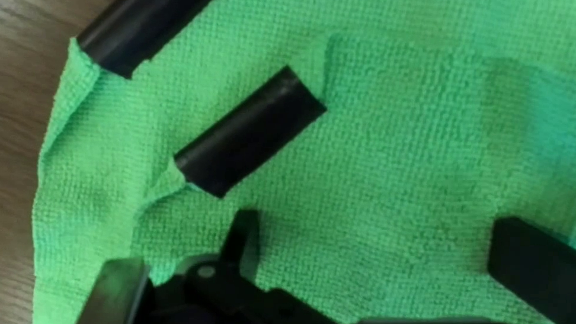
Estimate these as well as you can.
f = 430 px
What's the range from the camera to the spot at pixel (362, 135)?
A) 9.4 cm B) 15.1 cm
B)
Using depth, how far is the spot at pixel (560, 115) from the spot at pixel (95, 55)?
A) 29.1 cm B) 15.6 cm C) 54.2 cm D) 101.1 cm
B)
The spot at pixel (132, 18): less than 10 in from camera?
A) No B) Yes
B)
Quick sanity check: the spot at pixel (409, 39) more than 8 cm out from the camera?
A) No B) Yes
B)
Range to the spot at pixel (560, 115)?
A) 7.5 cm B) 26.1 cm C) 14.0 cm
C)
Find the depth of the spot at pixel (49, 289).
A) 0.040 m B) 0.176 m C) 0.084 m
B)
